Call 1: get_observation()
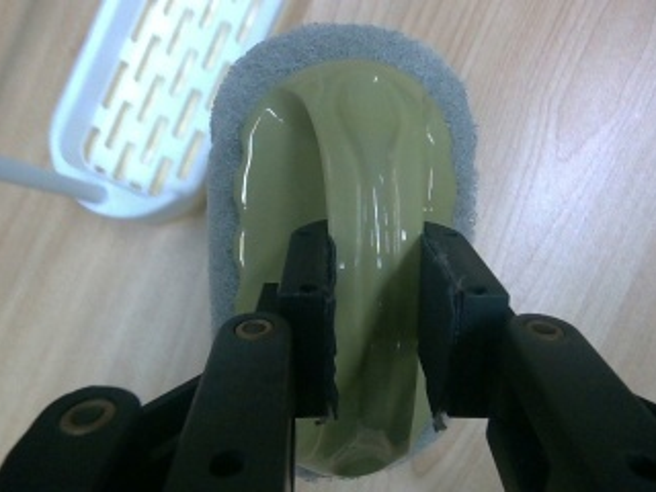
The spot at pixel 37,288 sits 0.214 metres from the camera.
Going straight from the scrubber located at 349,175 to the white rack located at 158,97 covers 0.134 metres.
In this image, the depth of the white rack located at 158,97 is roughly 0.195 metres.
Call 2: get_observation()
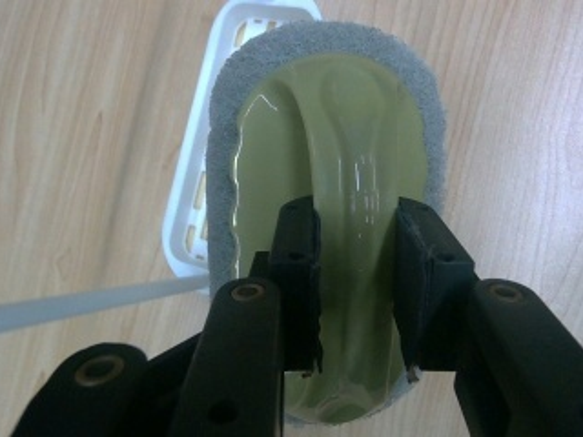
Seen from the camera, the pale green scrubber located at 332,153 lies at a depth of 0.098 metres.
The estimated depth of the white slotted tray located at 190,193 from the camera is 0.245 metres.
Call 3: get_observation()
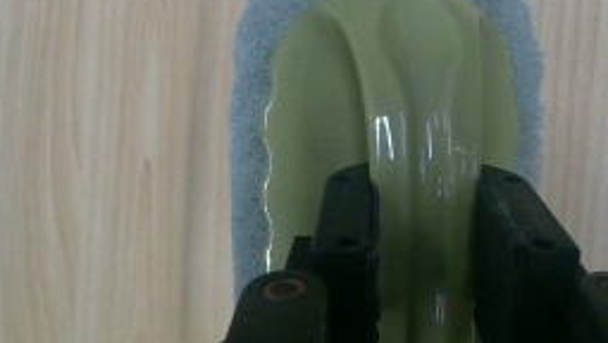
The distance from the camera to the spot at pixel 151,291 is 0.287 metres.
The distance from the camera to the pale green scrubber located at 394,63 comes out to 0.102 metres.
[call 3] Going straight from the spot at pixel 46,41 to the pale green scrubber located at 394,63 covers 0.277 metres.
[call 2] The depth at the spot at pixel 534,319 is 0.062 metres.
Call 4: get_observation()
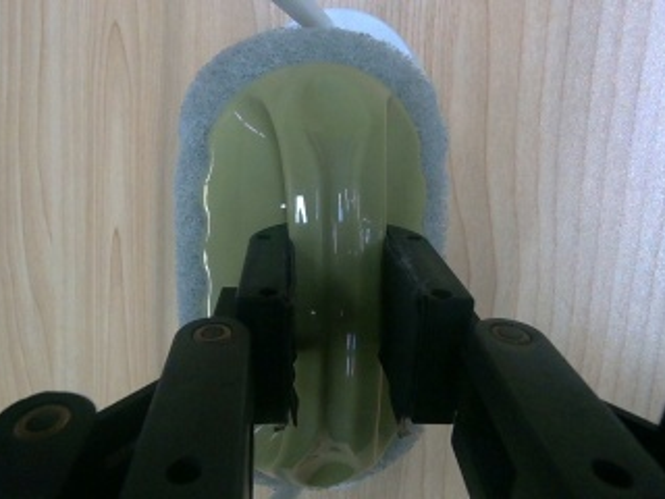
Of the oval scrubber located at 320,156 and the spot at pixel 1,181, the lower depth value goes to the oval scrubber located at 320,156.
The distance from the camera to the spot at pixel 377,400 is 0.102 metres.
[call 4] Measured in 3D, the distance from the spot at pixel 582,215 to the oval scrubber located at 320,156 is 0.104 metres.
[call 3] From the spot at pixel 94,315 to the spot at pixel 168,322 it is 0.052 metres.
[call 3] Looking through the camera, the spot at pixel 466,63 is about 0.102 metres away.
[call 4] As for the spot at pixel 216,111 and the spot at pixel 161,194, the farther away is the spot at pixel 161,194.
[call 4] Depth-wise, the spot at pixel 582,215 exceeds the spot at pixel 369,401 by 0.057 metres.
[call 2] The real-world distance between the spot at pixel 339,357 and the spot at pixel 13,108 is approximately 0.312 metres.
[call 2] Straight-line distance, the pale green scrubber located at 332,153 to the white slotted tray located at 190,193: 0.164 metres.
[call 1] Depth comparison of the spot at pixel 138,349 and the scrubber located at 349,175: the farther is the spot at pixel 138,349.
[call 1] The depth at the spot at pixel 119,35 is 0.198 metres.
